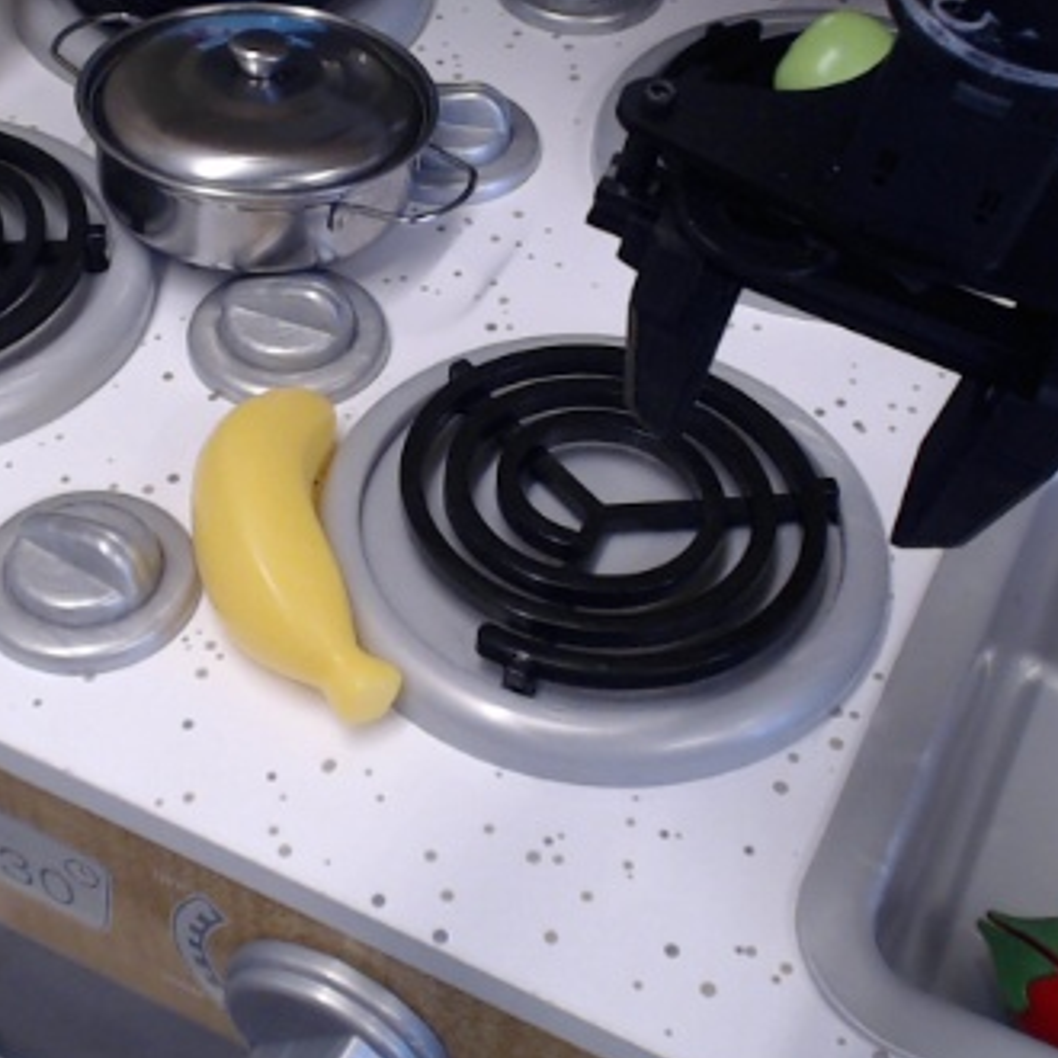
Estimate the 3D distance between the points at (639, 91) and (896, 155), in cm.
4.6
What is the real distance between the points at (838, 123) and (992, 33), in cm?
5.3
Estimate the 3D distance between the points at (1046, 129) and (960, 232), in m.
0.024
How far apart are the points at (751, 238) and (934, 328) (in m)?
0.034
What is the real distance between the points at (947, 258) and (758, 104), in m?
0.041
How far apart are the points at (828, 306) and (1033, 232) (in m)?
0.035
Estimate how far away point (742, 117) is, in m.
0.319
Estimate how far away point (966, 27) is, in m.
0.269
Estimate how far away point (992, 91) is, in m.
0.268
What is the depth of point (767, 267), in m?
0.329
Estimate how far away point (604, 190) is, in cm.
33.1
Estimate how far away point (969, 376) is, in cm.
32.8
